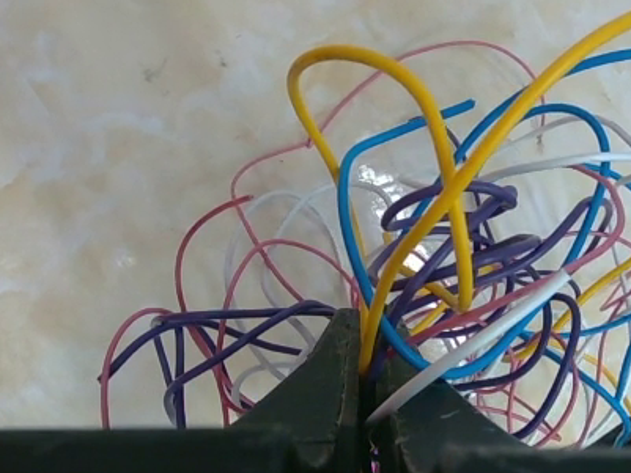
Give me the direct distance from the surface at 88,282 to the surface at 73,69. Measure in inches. 2.6 in.
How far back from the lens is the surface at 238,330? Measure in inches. 8.0 in.
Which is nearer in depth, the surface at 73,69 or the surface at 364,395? The surface at 364,395.
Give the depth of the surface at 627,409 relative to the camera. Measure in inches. 9.6 in.
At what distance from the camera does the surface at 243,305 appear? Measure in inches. 8.1 in.
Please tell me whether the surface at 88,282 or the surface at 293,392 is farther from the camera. The surface at 88,282.
